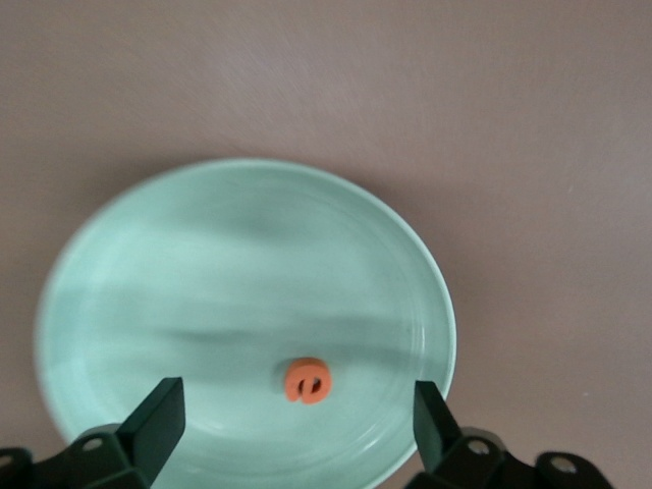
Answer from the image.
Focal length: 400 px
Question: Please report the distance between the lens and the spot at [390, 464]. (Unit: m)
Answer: Close to 0.215 meters.

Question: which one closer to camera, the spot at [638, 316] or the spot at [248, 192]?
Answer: The spot at [248, 192].

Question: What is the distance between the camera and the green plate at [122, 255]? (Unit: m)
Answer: I'd estimate 0.181 meters.

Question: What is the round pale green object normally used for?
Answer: Holding or serving food

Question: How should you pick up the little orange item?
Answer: Close your fingers gently around its sides, taking care not to push down hard on the surface beneath it.

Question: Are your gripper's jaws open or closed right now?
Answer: They are open, with a wide gap between them.

